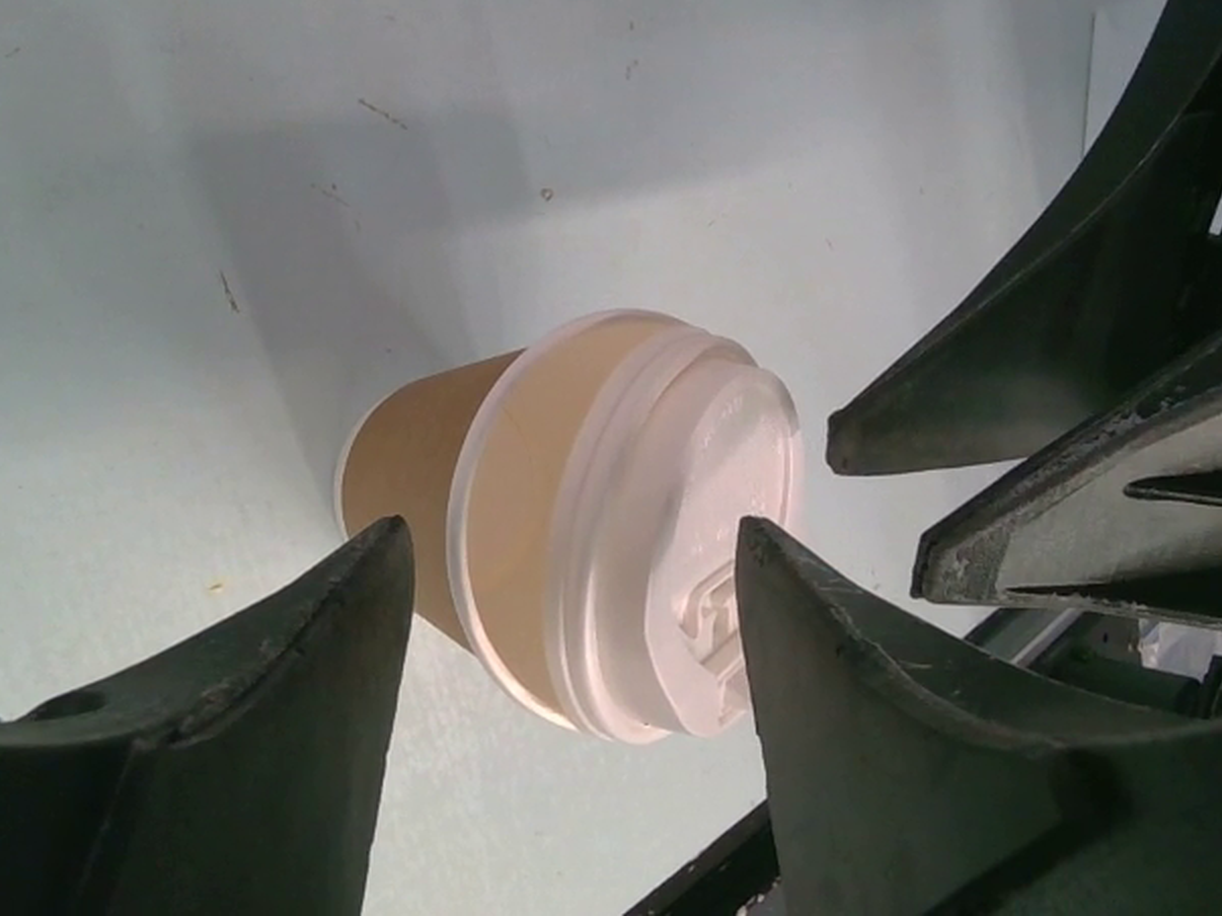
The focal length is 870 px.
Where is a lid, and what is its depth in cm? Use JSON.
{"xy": [688, 465], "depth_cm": 16.5}
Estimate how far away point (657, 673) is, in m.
0.16
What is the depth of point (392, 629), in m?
0.13
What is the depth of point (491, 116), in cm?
26.3
